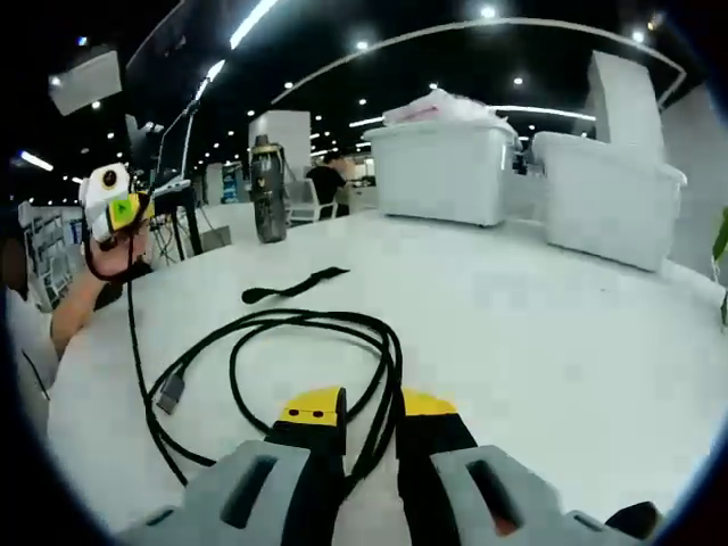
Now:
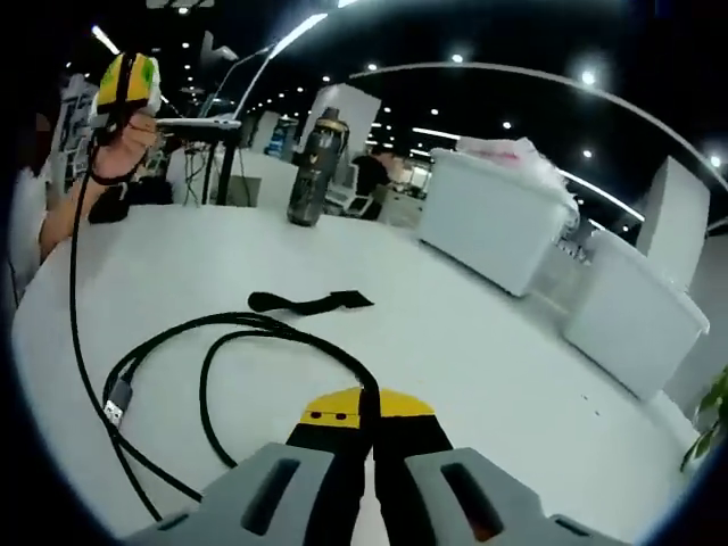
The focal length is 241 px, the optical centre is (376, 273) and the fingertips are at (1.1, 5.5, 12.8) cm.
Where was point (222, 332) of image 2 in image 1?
[241, 335]
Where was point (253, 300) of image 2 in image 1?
[245, 297]
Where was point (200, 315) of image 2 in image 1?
[215, 330]
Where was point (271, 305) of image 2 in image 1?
[260, 295]
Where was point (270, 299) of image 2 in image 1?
[258, 292]
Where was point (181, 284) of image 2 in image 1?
[190, 318]
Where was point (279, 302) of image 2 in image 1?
[267, 292]
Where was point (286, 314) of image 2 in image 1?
[277, 299]
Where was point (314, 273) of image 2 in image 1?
[296, 271]
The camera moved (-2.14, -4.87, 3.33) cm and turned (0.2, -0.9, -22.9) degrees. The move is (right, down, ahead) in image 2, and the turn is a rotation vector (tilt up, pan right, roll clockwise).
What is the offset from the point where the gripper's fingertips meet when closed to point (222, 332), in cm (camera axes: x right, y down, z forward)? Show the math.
In image 1: (241, 335)
Lens distortion: too large to triangulate
Estimated depth ~ 15.8 cm
Right of the camera ~ -12.2 cm
Down from the camera ~ 4.7 cm
From the fingertips = (right, down, depth) - fingertips = (-12.2, 4.7, 15.8) - (1.1, 5.5, 12.8) = (-13.3, -0.8, 3.0) cm
Between the fingers? no
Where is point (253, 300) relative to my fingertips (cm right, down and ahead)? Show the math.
In image 1: (245, 297)
Lens distortion: too large to triangulate
Estimated depth ~ 18.9 cm
Right of the camera ~ -10.7 cm
Down from the camera ~ 2.4 cm
From the fingertips = (right, down, depth) - fingertips = (-10.7, 2.4, 18.9) - (1.1, 5.5, 12.8) = (-11.8, -3.1, 6.1) cm
Between the fingers? no
